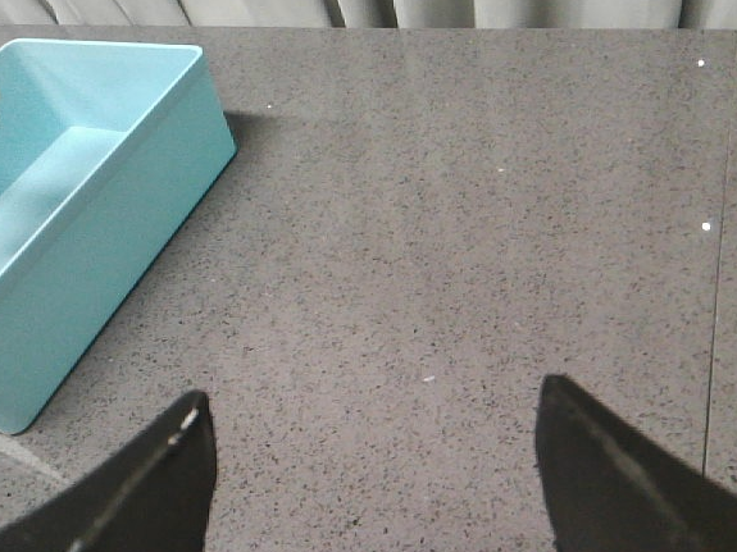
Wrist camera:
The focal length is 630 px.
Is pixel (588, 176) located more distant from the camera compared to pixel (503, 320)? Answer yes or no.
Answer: yes
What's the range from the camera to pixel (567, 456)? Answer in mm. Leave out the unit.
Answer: 99
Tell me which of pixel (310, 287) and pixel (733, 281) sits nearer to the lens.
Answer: pixel (733, 281)
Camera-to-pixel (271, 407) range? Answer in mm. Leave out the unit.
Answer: 408
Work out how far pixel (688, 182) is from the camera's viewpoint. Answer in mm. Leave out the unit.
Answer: 449
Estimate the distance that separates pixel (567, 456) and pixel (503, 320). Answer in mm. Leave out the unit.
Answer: 316
